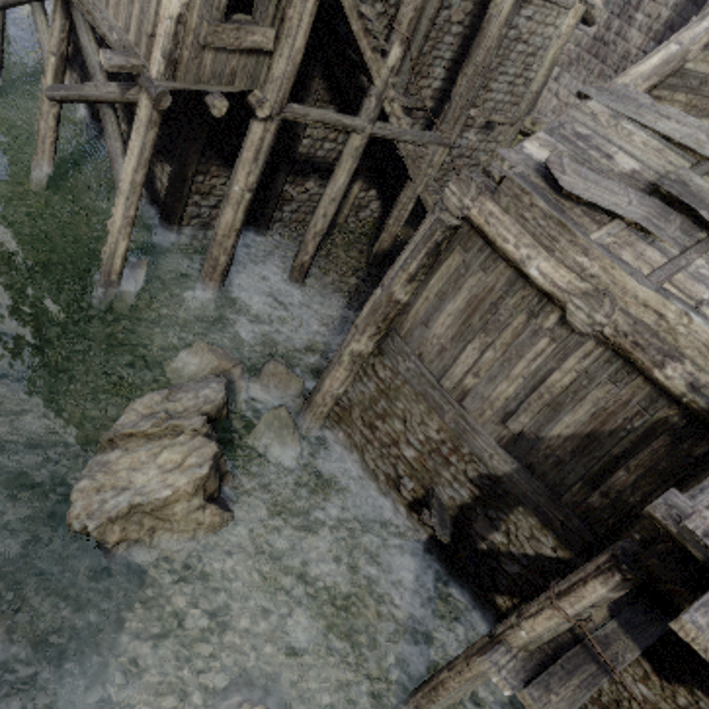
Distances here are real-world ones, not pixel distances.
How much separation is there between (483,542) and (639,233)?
4786 mm

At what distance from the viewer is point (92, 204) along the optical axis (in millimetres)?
15668

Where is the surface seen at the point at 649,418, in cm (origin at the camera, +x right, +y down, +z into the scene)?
(353, 86, 806)

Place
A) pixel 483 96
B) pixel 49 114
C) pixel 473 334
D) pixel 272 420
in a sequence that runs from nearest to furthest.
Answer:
1. pixel 473 334
2. pixel 272 420
3. pixel 49 114
4. pixel 483 96

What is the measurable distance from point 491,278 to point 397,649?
5.68m

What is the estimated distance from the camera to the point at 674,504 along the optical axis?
5.56 metres

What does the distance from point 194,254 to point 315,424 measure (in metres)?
6.02

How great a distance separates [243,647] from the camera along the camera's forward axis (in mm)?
8362

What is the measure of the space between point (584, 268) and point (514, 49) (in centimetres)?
1161

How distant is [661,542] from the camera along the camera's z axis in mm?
5849

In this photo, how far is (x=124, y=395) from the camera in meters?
11.2

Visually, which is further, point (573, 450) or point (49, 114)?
point (49, 114)

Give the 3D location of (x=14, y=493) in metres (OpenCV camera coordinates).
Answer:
(-5.22, 2.12, 8.83)

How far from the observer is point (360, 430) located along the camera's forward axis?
37.5 feet

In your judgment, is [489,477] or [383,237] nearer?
[489,477]

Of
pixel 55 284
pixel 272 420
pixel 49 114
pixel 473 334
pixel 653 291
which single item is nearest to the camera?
pixel 653 291

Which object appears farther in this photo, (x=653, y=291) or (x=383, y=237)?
(x=383, y=237)

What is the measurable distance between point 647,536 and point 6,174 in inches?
618

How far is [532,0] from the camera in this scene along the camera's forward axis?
17349 millimetres

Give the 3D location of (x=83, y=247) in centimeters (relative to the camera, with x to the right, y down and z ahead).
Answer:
(-627, -240, 1421)

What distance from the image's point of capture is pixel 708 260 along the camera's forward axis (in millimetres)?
8222

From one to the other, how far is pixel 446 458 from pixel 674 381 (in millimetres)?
3515

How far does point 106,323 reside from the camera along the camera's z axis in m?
12.6
